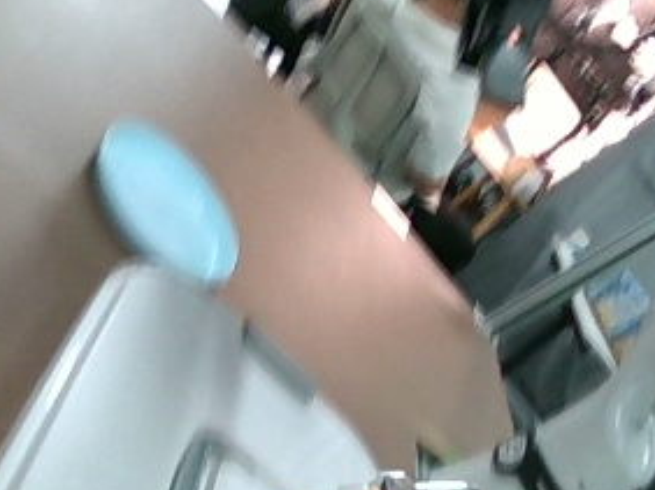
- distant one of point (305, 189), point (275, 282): Point (305, 189)
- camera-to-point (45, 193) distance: 76.9 cm
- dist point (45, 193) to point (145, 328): 33.3 cm
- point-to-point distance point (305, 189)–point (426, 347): 30.4 cm
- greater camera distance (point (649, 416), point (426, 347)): Point (426, 347)
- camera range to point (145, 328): 48.2 cm
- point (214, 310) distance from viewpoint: 55.5 cm
